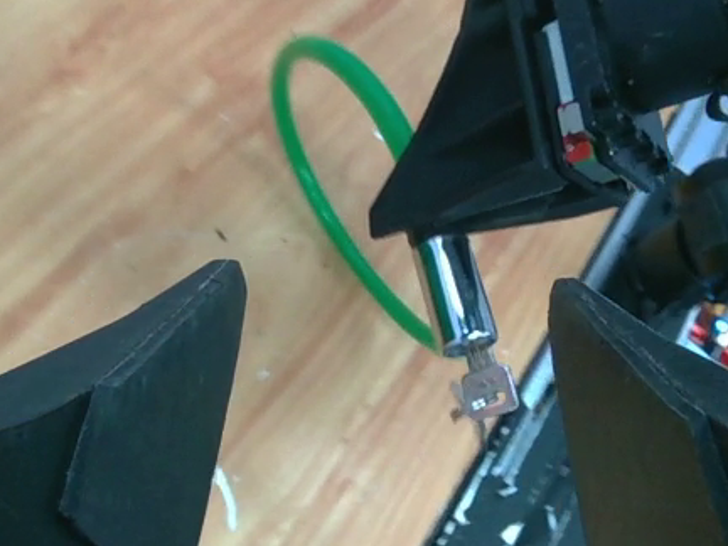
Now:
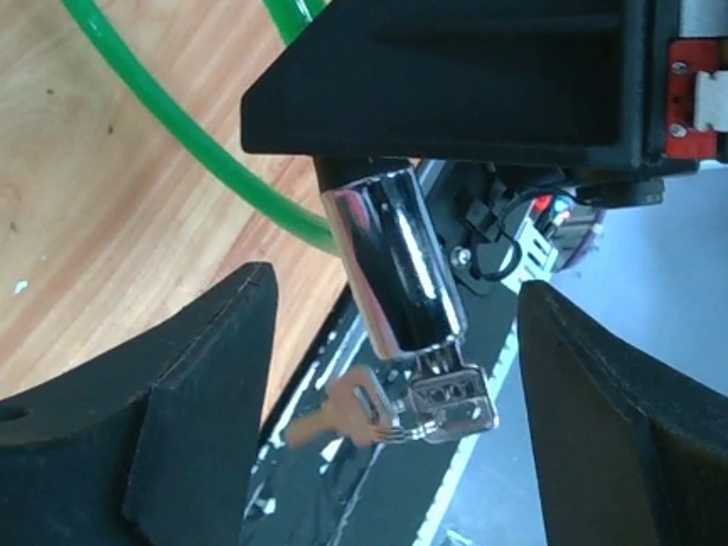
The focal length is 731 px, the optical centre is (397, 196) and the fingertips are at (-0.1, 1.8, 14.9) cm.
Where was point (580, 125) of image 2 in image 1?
[516, 159]
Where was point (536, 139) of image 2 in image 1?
[497, 172]
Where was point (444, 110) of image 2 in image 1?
[461, 180]
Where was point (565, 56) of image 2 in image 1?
[509, 131]
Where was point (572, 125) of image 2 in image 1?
[513, 161]
